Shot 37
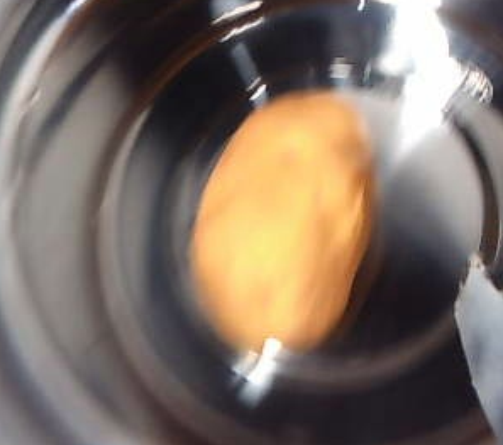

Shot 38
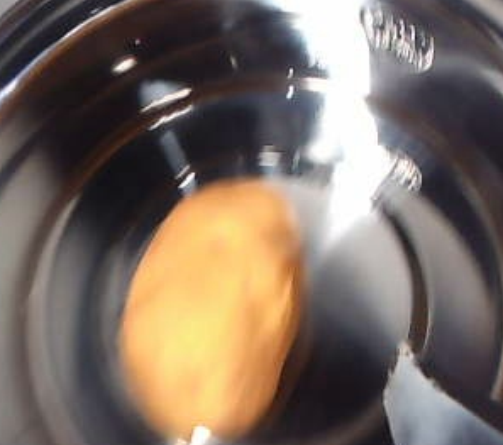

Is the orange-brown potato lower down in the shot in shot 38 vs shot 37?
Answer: Yes.
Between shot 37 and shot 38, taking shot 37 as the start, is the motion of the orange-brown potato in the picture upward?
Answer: No.
